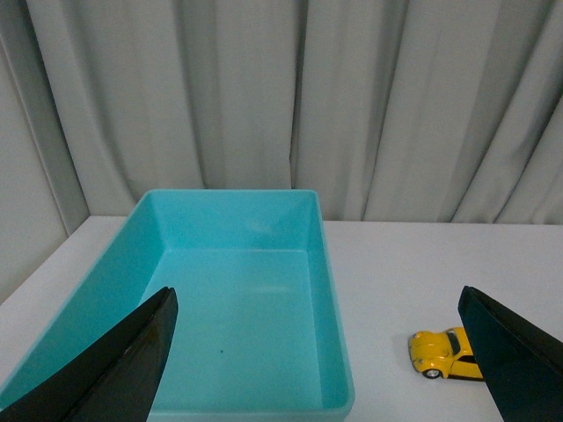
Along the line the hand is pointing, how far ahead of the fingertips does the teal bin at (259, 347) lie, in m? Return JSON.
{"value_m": 0.180}

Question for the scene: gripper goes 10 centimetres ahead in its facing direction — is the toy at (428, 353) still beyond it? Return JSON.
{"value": true}

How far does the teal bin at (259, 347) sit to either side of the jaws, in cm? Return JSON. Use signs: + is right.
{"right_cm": -3.2}

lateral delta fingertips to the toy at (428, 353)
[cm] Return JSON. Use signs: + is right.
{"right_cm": 13.9}

